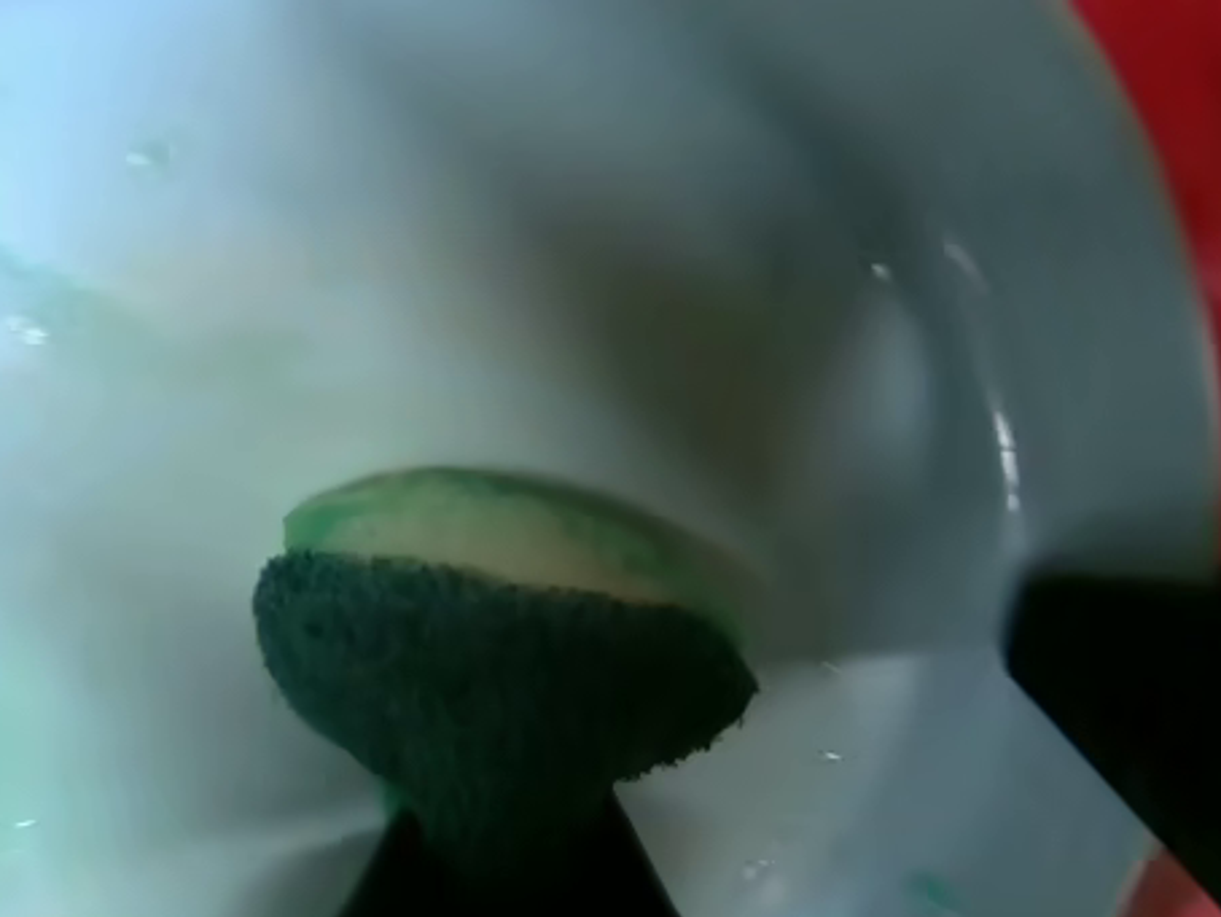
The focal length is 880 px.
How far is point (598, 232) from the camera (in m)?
0.081
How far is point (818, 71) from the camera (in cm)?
8.2
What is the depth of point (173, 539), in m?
0.078
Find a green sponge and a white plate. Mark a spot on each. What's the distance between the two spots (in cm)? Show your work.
Green sponge: pixel (493, 630), depth ≈ 7.1 cm
White plate: pixel (724, 259), depth ≈ 8.6 cm
Offset across the image ≈ 4.1 cm
Depth offset = 8.6 − 7.1 = 1.5 cm
Distance = √(offset across the image² + depth offset²) = √(4.1² + 1.5²) = 4.4 cm
